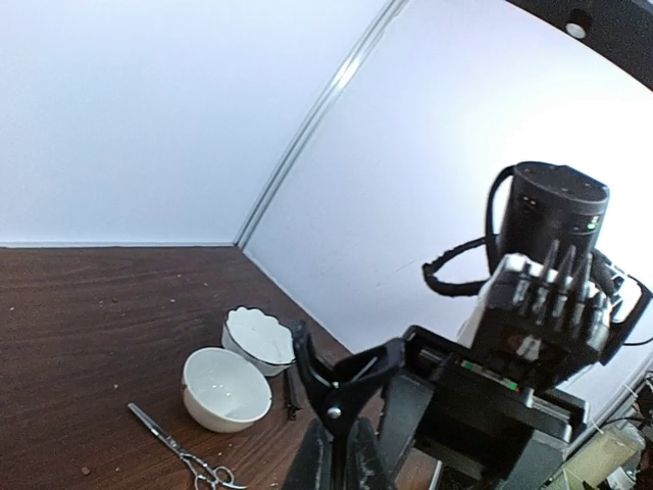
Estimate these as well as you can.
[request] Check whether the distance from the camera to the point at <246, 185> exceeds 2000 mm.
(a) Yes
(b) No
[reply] (b) No
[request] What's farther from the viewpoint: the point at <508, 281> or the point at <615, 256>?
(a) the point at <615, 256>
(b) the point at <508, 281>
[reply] (a) the point at <615, 256>
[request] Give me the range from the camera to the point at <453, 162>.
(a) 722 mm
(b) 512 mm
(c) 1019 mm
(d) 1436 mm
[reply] (a) 722 mm
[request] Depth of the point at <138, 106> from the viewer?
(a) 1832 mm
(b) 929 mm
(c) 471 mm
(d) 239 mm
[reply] (c) 471 mm
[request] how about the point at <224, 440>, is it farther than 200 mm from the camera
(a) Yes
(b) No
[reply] (a) Yes
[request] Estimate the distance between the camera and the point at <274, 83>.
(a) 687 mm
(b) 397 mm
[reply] (a) 687 mm
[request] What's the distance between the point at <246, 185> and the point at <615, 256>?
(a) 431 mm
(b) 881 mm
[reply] (b) 881 mm
